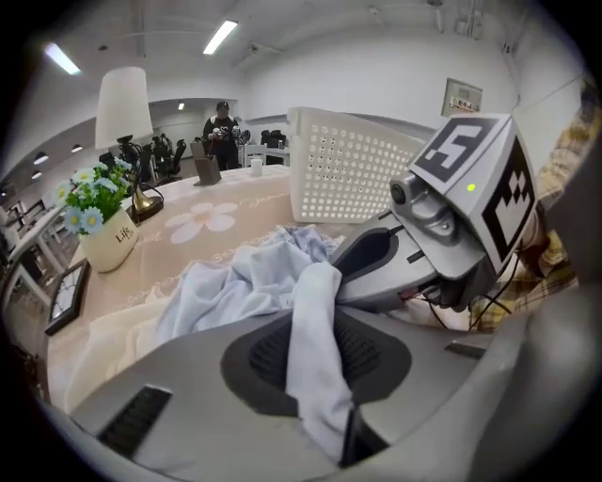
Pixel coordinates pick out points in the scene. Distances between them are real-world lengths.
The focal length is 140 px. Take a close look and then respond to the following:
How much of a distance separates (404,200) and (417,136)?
217.3 centimetres

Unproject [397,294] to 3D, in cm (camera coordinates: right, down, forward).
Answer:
(5.8, 3.9, 8.3)

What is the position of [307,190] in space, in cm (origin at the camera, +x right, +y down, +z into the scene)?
(-0.7, -8.4, 25.5)

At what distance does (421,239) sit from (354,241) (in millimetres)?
69

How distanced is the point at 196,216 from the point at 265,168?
0.58 metres

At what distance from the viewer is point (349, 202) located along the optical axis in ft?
0.95

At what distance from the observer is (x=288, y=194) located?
0.44 meters

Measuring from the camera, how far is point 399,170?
0.25m

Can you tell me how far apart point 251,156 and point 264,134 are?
2100 millimetres

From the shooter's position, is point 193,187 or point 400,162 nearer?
point 400,162

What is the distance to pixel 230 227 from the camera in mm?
262

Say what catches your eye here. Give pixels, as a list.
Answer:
- pale blue garment (235, 281)

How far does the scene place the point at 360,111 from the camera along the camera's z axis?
5.098 ft

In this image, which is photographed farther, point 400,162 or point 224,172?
point 224,172

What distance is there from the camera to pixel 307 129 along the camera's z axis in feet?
0.62

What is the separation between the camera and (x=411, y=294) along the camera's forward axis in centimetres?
8.6

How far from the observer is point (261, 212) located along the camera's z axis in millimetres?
326

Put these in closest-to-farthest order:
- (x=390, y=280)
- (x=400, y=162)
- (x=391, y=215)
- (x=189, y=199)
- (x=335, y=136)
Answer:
(x=390, y=280)
(x=391, y=215)
(x=335, y=136)
(x=400, y=162)
(x=189, y=199)
